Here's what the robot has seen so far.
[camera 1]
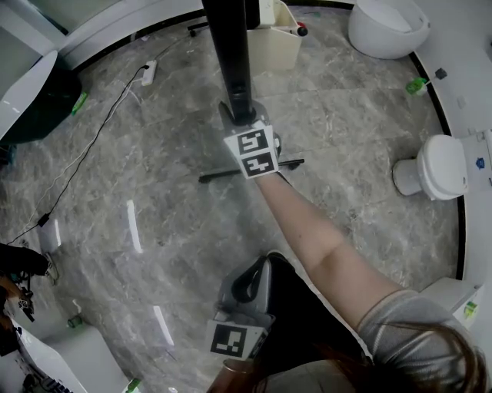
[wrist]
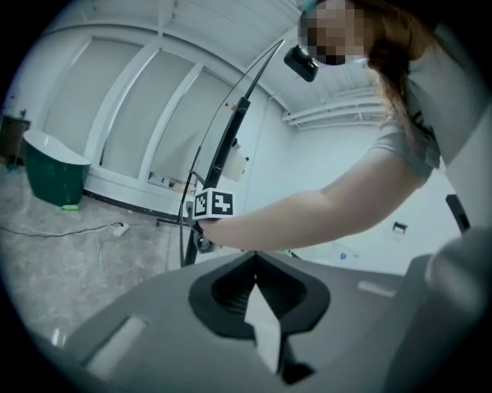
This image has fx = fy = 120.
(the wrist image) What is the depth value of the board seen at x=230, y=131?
1.1 feet
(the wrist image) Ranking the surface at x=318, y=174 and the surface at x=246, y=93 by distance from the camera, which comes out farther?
the surface at x=318, y=174
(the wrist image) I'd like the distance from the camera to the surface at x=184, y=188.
5.2 feet
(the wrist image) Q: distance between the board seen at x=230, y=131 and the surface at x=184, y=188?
5.1 feet
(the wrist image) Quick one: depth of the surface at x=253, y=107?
5.8 feet
